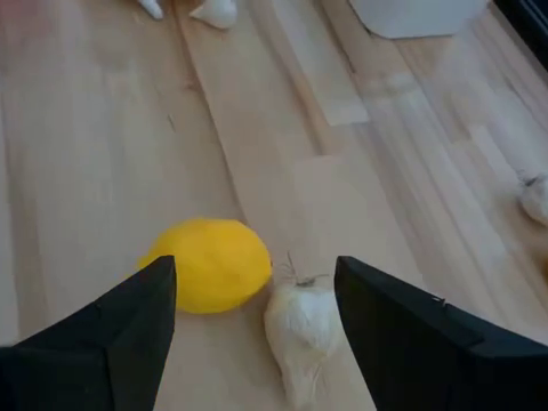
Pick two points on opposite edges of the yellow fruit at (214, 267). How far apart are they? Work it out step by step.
Real size ≈ 5.2 cm
Opposite edges: (175, 226), (244, 300)
Size in the image = √((244 - 175)² + (300 - 226)²) = 101 px
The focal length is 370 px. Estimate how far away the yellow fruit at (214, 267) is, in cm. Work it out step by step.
Depth = focal length · real size / size in the image = 370 · 5.2 / 101 = 19.0 cm
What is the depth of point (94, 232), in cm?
22.0
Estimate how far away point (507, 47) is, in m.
0.401
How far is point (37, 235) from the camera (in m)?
0.212
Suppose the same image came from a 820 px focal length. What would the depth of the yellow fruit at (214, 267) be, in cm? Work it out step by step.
Depth = focal length · real size / size in the image = 820 · 5.2 / 101 = 42.2 cm
